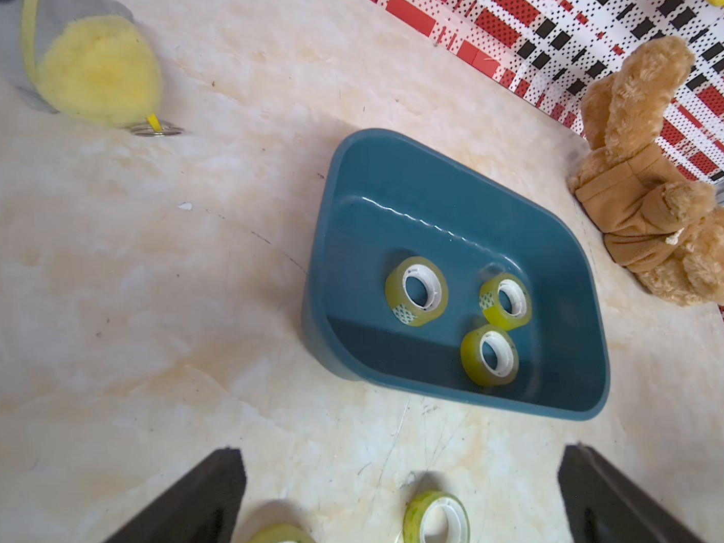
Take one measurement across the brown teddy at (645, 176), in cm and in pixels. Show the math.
Actual span ≈ 28.1 cm
Endpoints: (618, 71), (680, 305)
Apparent span = √((680 - 618)² + (305 - 71)²) = 242 px
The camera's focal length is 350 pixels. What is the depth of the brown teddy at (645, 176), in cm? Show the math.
Depth = focal length × actual span / apparent span = 350 × 28.1 / 242 = 40.6 cm
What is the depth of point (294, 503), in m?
0.194
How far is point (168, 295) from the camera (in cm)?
19.8
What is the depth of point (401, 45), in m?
0.408
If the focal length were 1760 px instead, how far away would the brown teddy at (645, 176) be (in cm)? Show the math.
Depth = focal length × actual span / apparent span = 1760 × 28.1 / 242 = 204.4 cm
